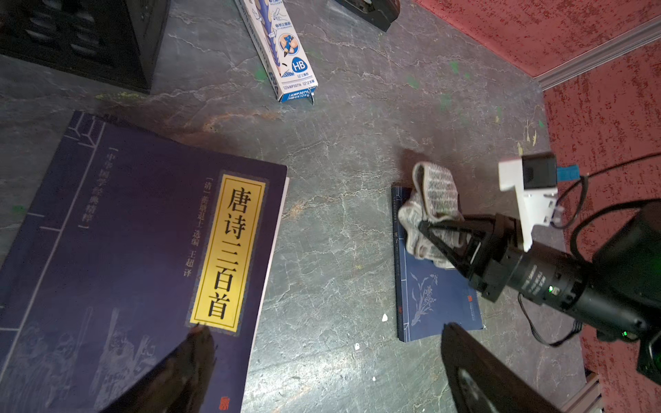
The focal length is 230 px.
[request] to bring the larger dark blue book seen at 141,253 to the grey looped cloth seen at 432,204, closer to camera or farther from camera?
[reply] farther
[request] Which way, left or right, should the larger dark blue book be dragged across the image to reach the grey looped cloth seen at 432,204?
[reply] right
